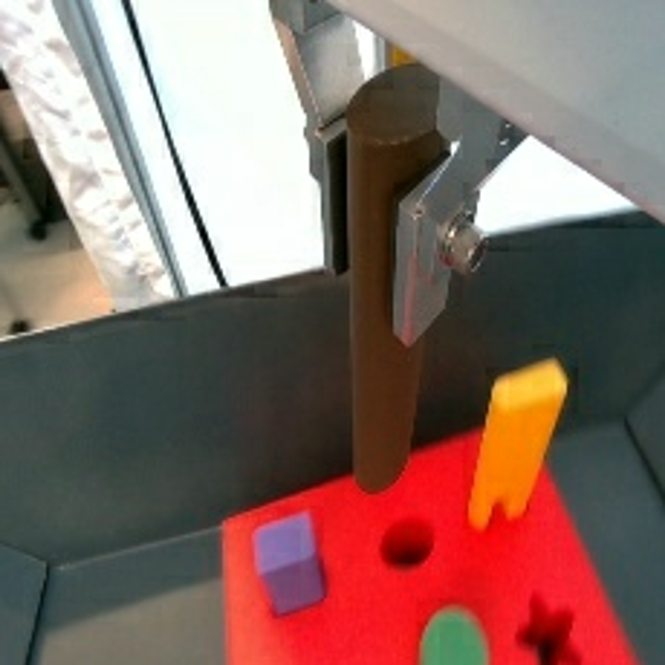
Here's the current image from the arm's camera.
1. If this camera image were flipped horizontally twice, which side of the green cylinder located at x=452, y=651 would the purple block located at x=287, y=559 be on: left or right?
left
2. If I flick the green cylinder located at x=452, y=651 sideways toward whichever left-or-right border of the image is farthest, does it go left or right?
left
